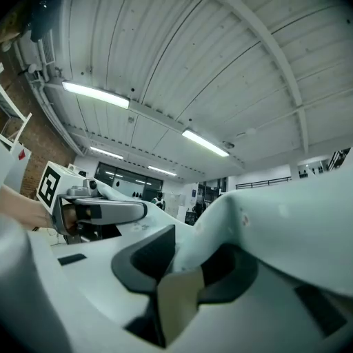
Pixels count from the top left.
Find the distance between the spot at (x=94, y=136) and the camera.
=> Approximately 287.8 cm.
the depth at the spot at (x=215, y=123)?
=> It's 183.9 cm away.
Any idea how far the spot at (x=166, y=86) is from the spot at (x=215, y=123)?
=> It's about 112.8 cm.
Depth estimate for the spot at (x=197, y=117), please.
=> Maybe 179.2 cm.
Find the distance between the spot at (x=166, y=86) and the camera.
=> Around 130.0 cm.
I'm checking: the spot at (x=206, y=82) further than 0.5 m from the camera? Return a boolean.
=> True
